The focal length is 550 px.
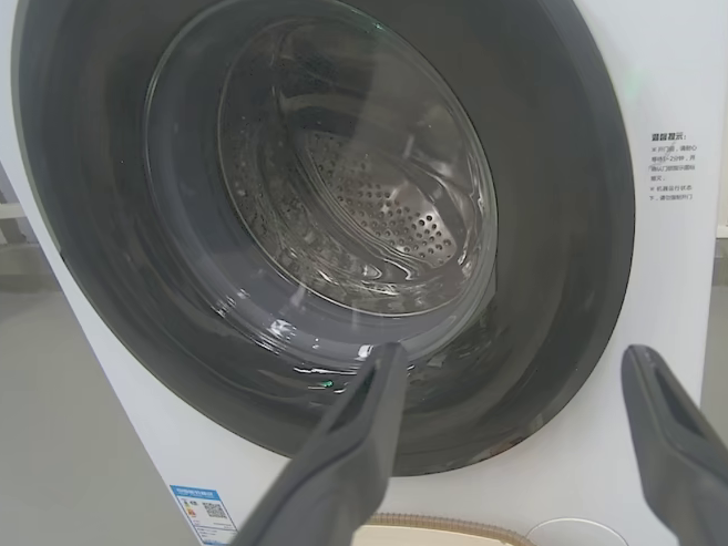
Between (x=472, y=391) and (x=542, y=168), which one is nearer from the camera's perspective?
(x=542, y=168)

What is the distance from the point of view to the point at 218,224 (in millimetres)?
549

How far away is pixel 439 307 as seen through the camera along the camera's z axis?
1.588 ft

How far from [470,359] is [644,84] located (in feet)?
0.77

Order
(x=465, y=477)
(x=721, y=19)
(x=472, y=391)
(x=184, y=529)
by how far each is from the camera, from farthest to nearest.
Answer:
(x=184, y=529) > (x=465, y=477) > (x=472, y=391) > (x=721, y=19)

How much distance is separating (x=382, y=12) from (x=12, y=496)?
1004 mm

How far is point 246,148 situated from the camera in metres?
0.52

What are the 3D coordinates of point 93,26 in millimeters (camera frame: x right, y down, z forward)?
(-180, -168, 436)

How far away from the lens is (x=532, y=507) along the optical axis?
19.92 inches

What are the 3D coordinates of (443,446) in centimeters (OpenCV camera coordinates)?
(6.5, 14.7, 45.3)

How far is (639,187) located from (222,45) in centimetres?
31.9

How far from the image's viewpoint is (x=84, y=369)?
136.4 centimetres

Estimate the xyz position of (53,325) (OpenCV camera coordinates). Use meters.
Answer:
(-0.798, 0.143, 1.649)

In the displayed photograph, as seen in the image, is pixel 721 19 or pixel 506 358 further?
pixel 506 358

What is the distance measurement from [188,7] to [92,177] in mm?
168

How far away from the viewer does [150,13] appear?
42.5 cm

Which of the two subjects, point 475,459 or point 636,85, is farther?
point 475,459

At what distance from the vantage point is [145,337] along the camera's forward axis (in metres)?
0.55

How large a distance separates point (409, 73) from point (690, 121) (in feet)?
0.62

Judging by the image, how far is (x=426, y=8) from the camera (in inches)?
13.05

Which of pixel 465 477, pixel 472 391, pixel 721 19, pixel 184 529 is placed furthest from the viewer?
pixel 184 529

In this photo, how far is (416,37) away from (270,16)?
0.383ft

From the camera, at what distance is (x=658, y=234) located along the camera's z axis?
1.160 feet
